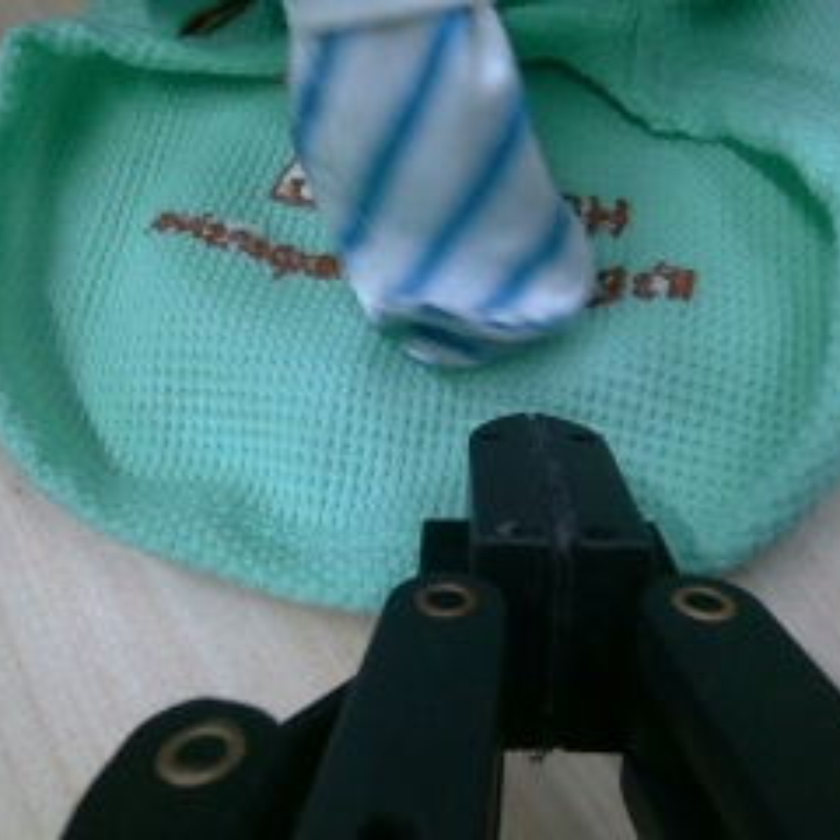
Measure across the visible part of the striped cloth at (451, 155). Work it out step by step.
Real size: about 3.4 cm
Edges: (321, 207), (529, 125)
Size in the image = sqrt((529 - 321)^2 + (207 - 125)^2) = 224 px
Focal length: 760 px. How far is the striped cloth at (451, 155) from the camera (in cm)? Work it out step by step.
Distance from the camera = focal length * real size / size in the image = 760 * 3.4 / 224 = 11.5 cm
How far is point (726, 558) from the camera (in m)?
0.09
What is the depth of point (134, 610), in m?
0.12
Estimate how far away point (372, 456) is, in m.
0.12
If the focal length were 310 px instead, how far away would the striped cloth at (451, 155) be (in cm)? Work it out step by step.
Distance from the camera = focal length * real size / size in the image = 310 * 3.4 / 224 = 4.7 cm
